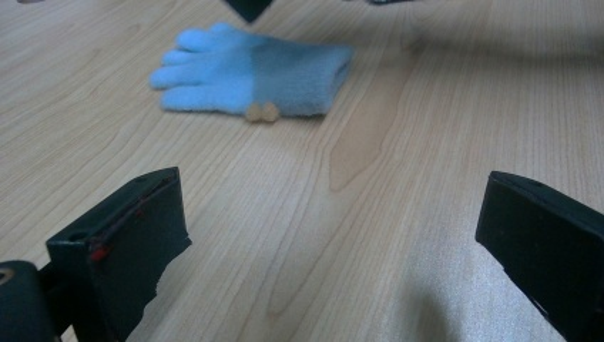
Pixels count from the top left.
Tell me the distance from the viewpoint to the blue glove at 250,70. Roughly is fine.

approx. 0.18 m

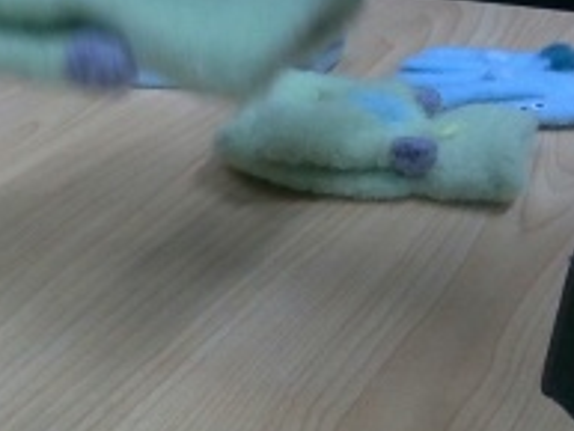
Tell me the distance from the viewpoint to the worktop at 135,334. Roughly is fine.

approx. 0.18 m

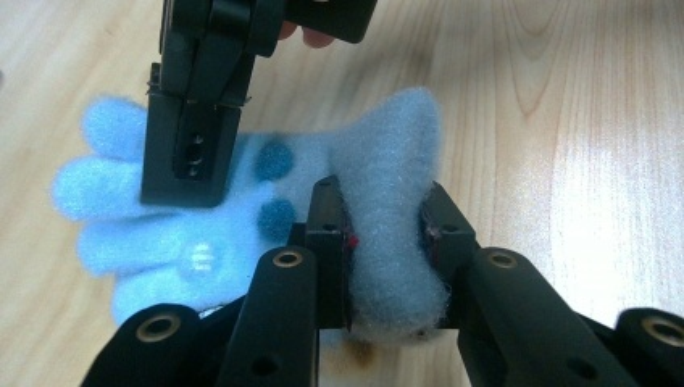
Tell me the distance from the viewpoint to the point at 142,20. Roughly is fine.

approx. 0.26 m

